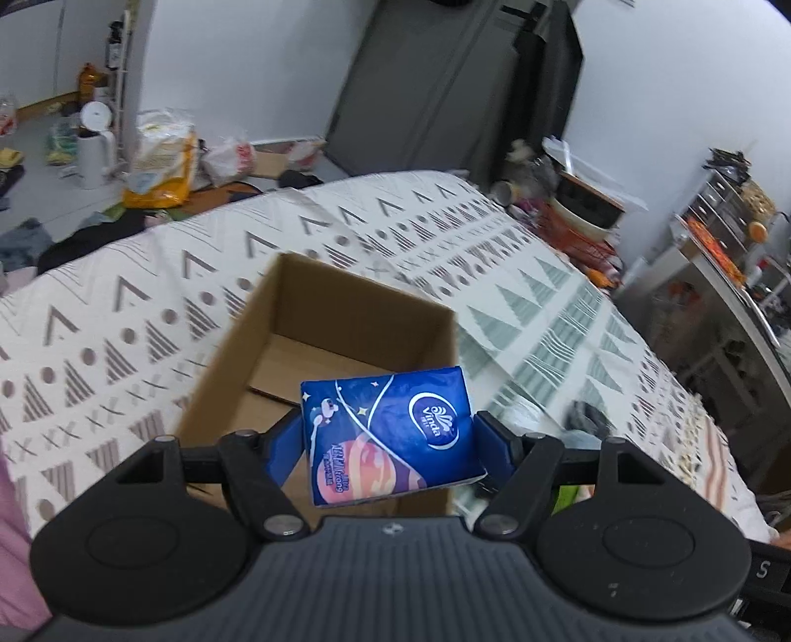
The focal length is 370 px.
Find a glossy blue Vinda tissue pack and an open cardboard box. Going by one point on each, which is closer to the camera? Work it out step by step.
Glossy blue Vinda tissue pack: pixel (393, 435), depth ≈ 13.3 cm
Open cardboard box: pixel (317, 316), depth ≈ 32.2 cm
Compare the depths: 13.3 < 32.2
Answer: glossy blue Vinda tissue pack
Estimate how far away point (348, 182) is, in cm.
57.1
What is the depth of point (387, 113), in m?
1.343
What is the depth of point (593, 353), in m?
0.503
